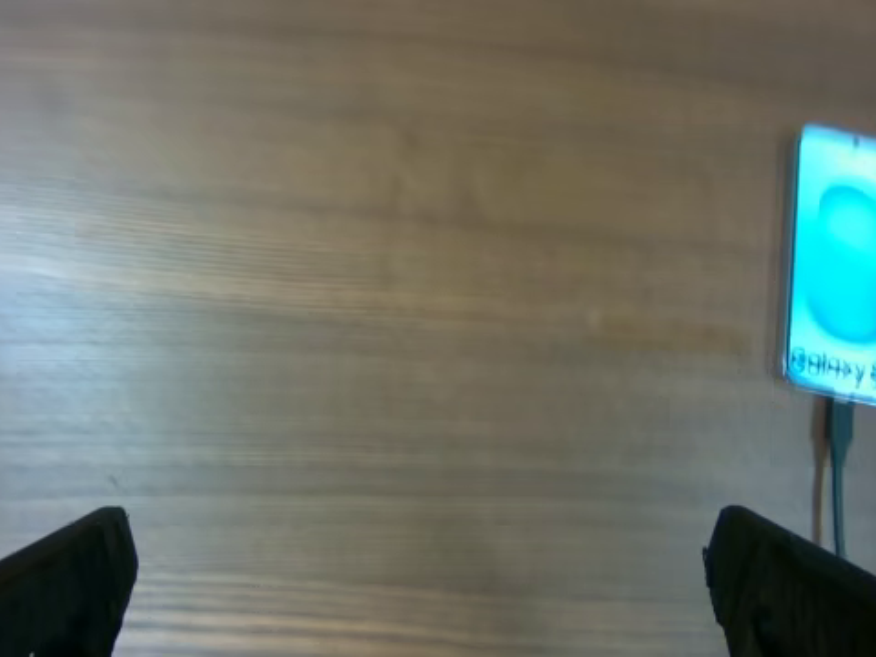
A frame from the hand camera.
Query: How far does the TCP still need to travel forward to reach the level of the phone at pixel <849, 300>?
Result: Close to 21.8 cm.
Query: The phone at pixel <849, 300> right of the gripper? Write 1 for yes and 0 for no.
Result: 1
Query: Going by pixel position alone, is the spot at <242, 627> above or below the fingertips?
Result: The spot at <242, 627> appears below the fingertips in the 2D image.
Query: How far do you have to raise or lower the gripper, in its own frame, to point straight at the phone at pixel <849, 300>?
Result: It's 5.1 cm down in the gripper's frame.
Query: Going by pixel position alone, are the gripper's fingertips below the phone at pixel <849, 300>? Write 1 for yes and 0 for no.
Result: 1.
